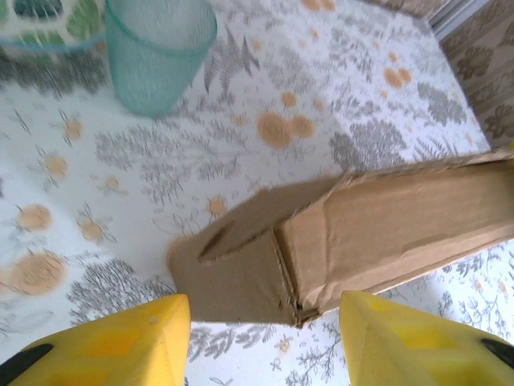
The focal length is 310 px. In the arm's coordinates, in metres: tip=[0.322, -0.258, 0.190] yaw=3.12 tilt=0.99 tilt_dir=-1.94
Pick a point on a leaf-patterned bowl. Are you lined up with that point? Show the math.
Leaf-patterned bowl: at (40, 30)
Going straight down, the gripper lands at: (158, 330)
Gap right in the picture ≈ -0.131 m
Gap up in the picture ≈ 0.230 m
Picture right, in the arm's axes = (cos(yaw), sin(yaw)) = (cos(3.12), sin(3.12)) = (-1.000, 0.022)
Picture up, in the arm's axes = (-sin(yaw), cos(yaw)) = (-0.022, -1.000)
Move = gap right × picture right + gap up × picture up = -0.131 × (-1.000, 0.022) + 0.230 × (-0.022, -1.000) = (0.126, -0.233) m
Goal = tip + move = (0.322, -0.258) + (0.126, -0.233) = (0.448, -0.491) m
Distance to move = √(0.126² + (-0.233)²) = 0.265 m
Lined up (within 0.02 m)? 0.265 ≥ 0.02, so no
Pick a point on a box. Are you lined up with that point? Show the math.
Box: at (277, 261)
Going straight down, the gripper lands at: (158, 330)
Gap right in the picture ≈ 0.013 m
Gap up in the picture ≈ 0.018 m
Picture right, in the arm's axes = (cos(yaw), sin(yaw)) = (cos(3.12), sin(3.12)) = (-1.000, 0.022)
Picture up, in the arm's axes = (-sin(yaw), cos(yaw)) = (-0.022, -1.000)
Move = gap right × picture right + gap up × picture up = 0.013 × (-1.000, 0.022) + 0.018 × (-0.022, -1.000) = (-0.013, -0.018) m
Goal = tip + move = (0.322, -0.258) + (-0.013, -0.018) = (0.309, -0.276) m
Distance to move = √((-0.013)² + (-0.018)²) = 0.022 m
Lined up (within 0.02 m)? 0.022 ≥ 0.02, so no
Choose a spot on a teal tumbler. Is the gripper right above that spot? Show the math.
Teal tumbler: at (157, 48)
Going straight down, the gripper lands at: (158, 330)
Gap right in the picture ≈ -0.042 m
Gap up in the picture ≈ 0.163 m
Picture right, in the arm's axes = (cos(yaw), sin(yaw)) = (cos(3.12), sin(3.12)) = (-1.000, 0.022)
Picture up, in the arm's axes = (-sin(yaw), cos(yaw)) = (-0.022, -1.000)
Move = gap right × picture right + gap up × picture up = -0.042 × (-1.000, 0.022) + 0.163 × (-0.022, -1.000) = (0.038, -0.164) m
Goal = tip + move = (0.322, -0.258) + (0.038, -0.164) = (0.360, -0.422) m
Distance to move = √(0.038² + (-0.164)²) = 0.168 m
Lined up (within 0.02 m)? 0.168 ≥ 0.02, so no
